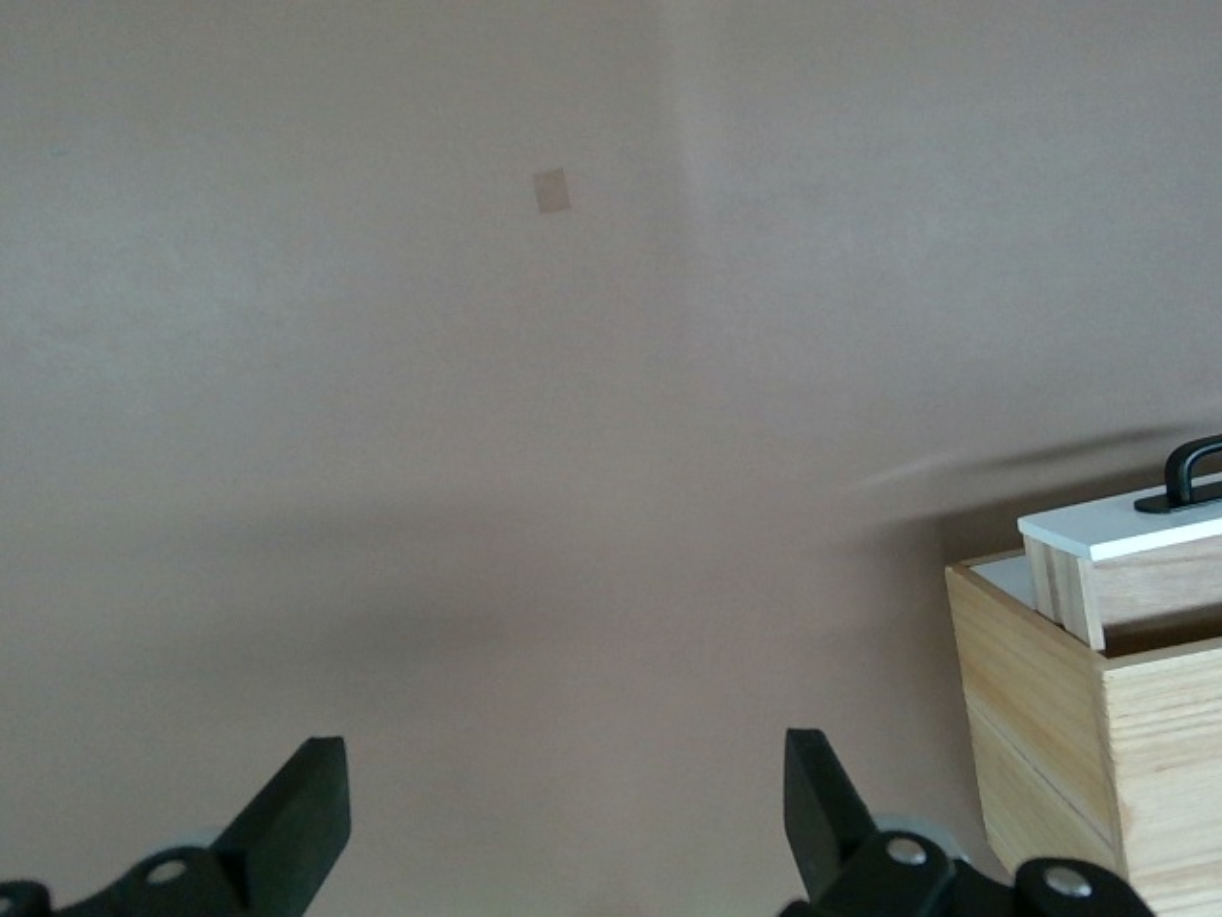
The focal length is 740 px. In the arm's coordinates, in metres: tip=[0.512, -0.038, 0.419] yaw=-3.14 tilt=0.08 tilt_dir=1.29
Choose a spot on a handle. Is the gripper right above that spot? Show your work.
Handle: at (1180, 495)
Where the gripper would land: (616, 455)
Gap right in the image ≈ 0.331 m
Gap up in the image ≈ -0.005 m
Image right, in the arm's axes = (cos(yaw), sin(yaw)) = (cos(-3.14), sin(-3.14)) = (-1.000, -0.002)
Image up, in the arm's axes = (-sin(yaw), cos(yaw)) = (0.002, -1.000)
Move = gap right · image right + gap up · image up = 0.331 · (-1.000, -0.002) + (-0.005) · (0.002, -1.000) = (-0.331, 0.004) m
New position = tip + move = (0.512, -0.038) + (-0.331, 0.004) = (0.181, -0.034) m
Distance to move = √((-0.331)² + 0.004²) = 0.331 m
Lined up (within 0.02 m)? 0.331 ≥ 0.02, so no
